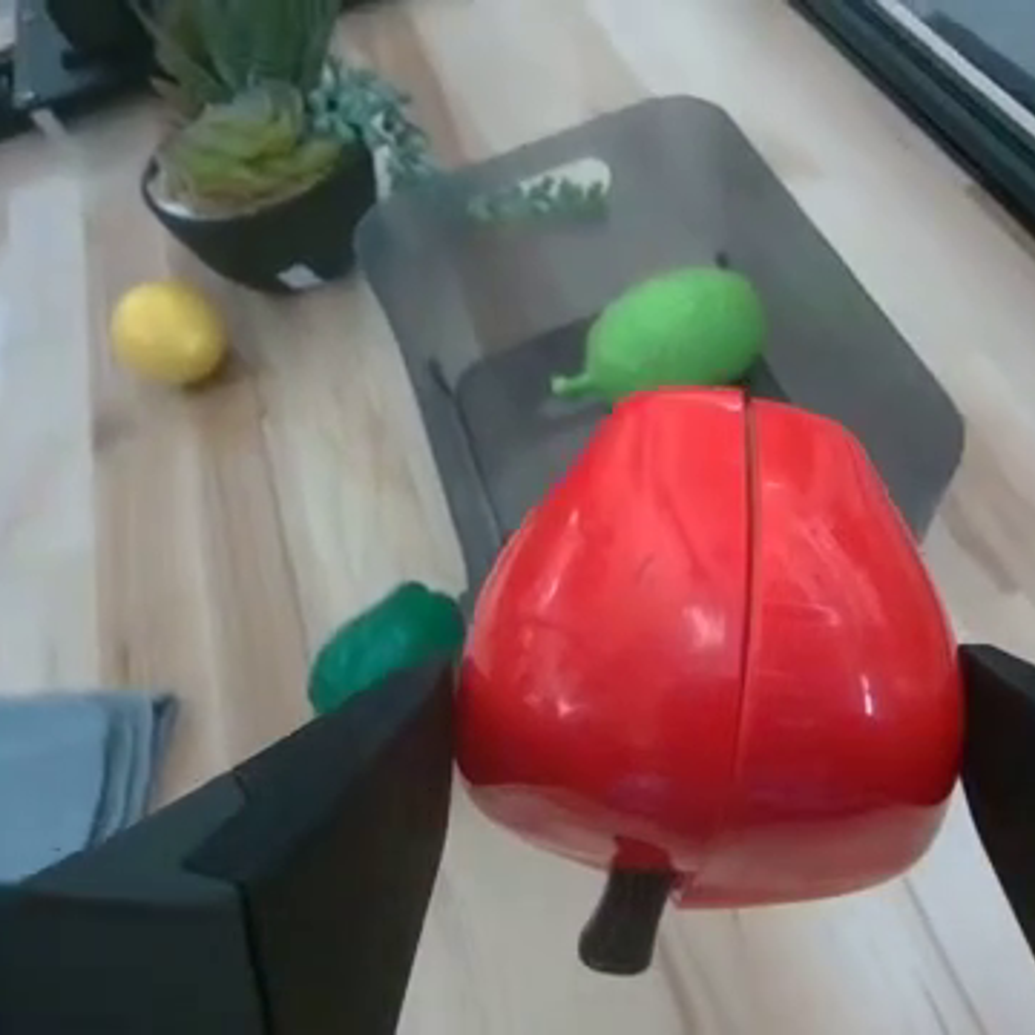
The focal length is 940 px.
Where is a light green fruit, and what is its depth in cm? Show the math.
Location: (679, 332)
Endpoints: (587, 342), (764, 318)
Span in the image = sqrt((764 - 587)^2 + (342 - 318)^2) = 179 px
Actual span: about 6.3 cm
Depth = focal length * actual span / span in the image = 940 * 6.3 / 179 = 33.1 cm
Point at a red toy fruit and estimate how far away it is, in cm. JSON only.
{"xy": [711, 694], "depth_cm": 8.6}
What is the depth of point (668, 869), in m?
0.095
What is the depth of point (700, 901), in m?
0.101
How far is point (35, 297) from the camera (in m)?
0.475
